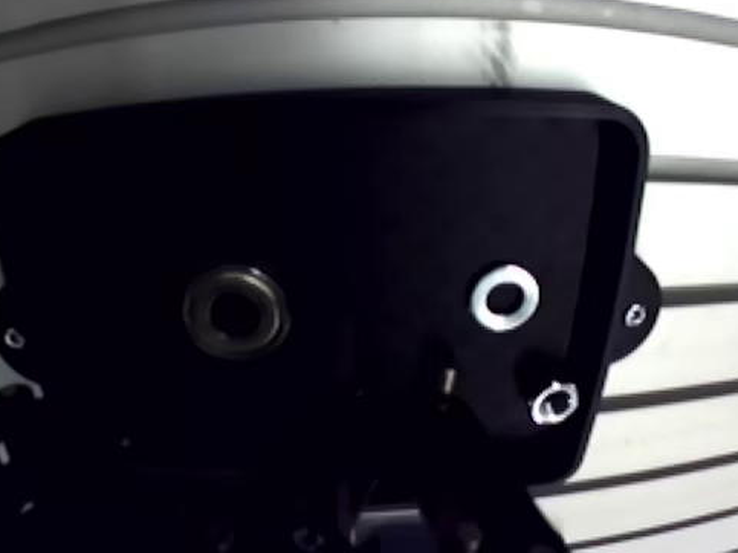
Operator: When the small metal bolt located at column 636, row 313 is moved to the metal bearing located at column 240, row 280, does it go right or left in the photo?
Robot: left
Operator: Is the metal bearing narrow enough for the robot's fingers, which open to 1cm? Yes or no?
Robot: no
